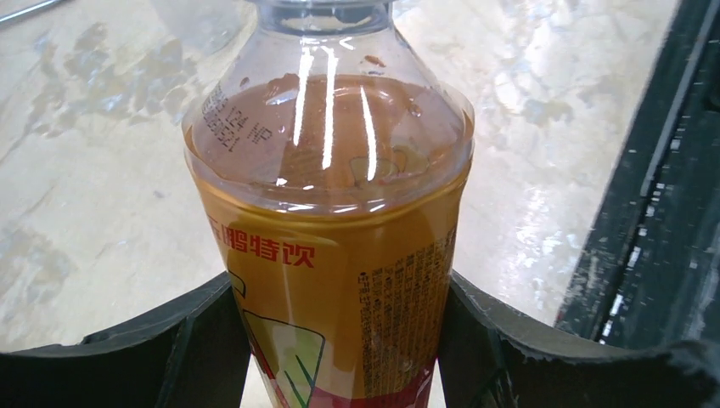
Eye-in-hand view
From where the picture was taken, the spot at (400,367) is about 100mm away.
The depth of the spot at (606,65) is 353mm.
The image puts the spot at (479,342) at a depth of 86mm.
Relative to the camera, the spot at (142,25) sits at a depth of 369mm.
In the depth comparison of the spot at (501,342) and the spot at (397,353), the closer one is the spot at (501,342).
